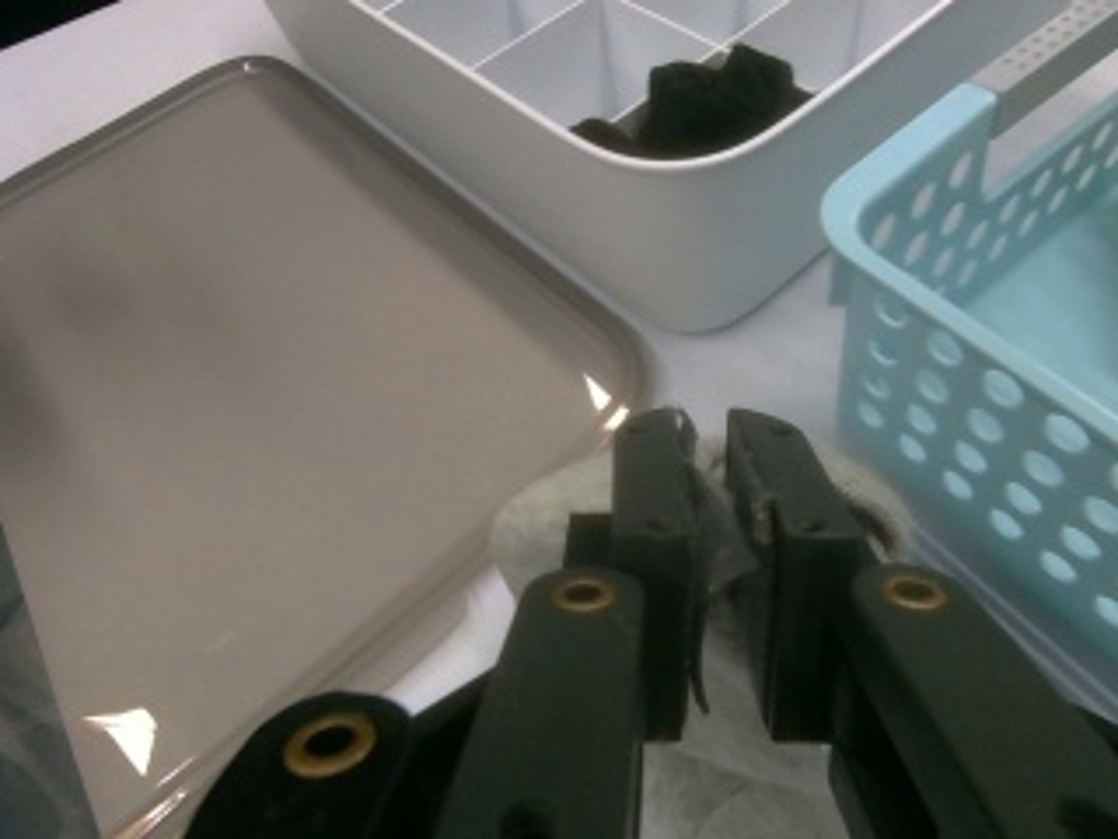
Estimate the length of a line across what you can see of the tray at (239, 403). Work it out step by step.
True span ~ 20.2 cm
Opposite edges: (10, 550), (535, 257)
Span in pixels = sqrt((535 - 10)**2 + (550 - 257)**2) = 601 px
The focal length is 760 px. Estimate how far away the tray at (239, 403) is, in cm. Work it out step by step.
Distance = focal length * true span / span in pixels = 760 * 20.2 / 601 = 25.5 cm
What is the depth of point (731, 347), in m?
0.257
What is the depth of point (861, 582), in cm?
7.3
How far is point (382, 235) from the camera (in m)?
0.305
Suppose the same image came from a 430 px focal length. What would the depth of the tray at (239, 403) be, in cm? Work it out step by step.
Distance = focal length * true span / span in pixels = 430 * 20.2 / 601 = 14.5 cm
